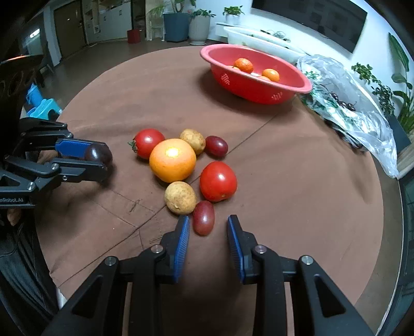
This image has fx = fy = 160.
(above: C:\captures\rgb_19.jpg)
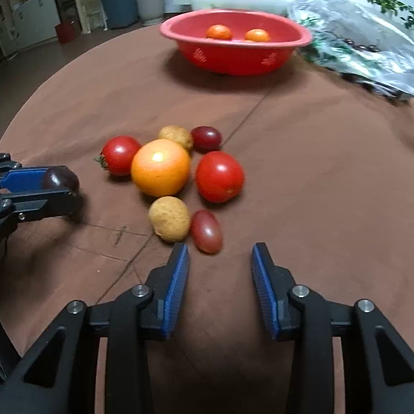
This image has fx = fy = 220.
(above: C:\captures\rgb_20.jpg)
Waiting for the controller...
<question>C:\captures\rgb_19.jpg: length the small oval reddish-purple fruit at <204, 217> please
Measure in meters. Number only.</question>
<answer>0.029</answer>
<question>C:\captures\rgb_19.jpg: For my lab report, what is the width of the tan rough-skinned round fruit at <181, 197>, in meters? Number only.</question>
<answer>0.027</answer>
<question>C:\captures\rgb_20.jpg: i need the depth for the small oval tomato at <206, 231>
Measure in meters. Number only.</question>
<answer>0.126</answer>
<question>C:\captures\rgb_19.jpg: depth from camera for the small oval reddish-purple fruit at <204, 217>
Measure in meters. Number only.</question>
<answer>0.119</answer>
